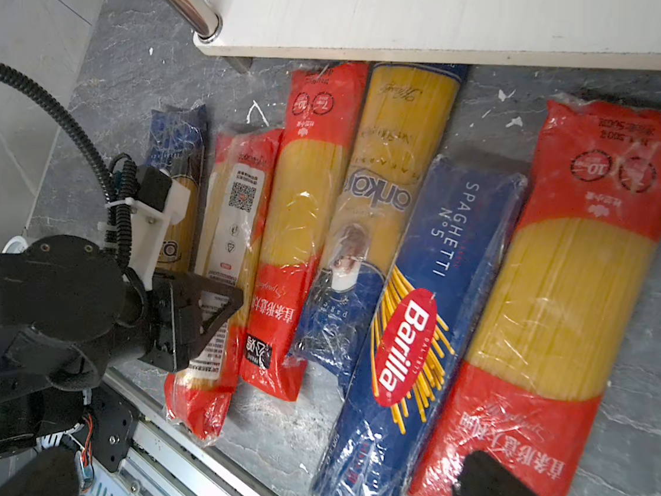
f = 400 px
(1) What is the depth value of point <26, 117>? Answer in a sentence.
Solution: That's 57.8 centimeters.
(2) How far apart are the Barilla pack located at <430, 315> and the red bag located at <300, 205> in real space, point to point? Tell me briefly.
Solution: 14.0 centimeters or so.
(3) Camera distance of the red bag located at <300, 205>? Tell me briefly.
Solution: About 35.7 centimeters.
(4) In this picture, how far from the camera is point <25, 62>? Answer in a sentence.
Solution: That's 55.6 centimeters.
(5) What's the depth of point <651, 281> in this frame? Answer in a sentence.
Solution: Point <651, 281> sits about 30.1 centimeters away.
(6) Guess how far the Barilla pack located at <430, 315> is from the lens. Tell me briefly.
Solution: 29.9 centimeters, roughly.
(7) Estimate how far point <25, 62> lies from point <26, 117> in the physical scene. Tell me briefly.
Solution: Best guess: 8.0 centimeters.
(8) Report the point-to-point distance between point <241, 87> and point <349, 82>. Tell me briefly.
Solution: roughly 14.6 centimeters
